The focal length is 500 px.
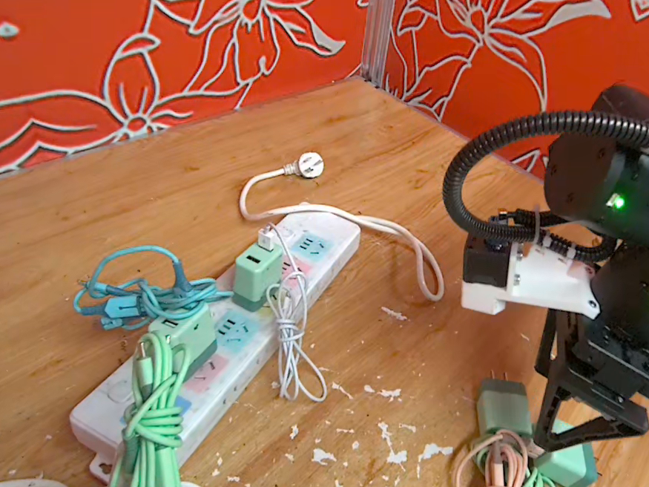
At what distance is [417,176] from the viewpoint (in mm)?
713

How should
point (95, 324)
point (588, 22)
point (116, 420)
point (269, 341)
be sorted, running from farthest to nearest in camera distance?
point (588, 22)
point (95, 324)
point (269, 341)
point (116, 420)

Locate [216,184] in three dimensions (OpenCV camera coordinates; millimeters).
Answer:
(-127, -69, 652)

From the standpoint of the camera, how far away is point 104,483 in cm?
38.3

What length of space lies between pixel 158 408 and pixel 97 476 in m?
0.141

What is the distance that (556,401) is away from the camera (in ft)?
1.008

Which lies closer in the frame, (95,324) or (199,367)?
(199,367)

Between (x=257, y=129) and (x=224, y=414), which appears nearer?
(x=224, y=414)

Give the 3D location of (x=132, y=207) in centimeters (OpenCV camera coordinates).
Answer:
(-20.7, -3.8, 60.6)

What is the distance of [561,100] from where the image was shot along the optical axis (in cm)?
74.6

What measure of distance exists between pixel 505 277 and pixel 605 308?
6.6 cm

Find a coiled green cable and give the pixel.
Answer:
(152, 422)

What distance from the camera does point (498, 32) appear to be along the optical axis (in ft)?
2.574

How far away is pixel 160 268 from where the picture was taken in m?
0.539

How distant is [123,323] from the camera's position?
1.403ft

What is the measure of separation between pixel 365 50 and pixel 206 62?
1.134 ft

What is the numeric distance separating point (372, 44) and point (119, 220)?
0.597m

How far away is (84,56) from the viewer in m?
0.653
